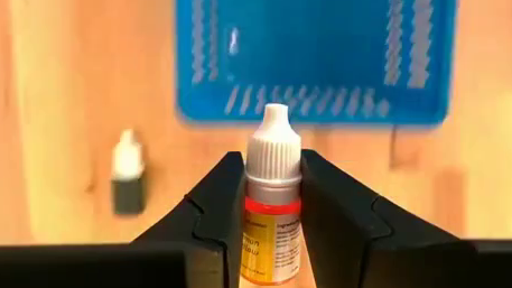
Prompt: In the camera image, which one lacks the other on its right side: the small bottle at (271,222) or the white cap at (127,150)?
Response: the small bottle

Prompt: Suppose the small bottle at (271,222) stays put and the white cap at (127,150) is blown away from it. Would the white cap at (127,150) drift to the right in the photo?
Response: no

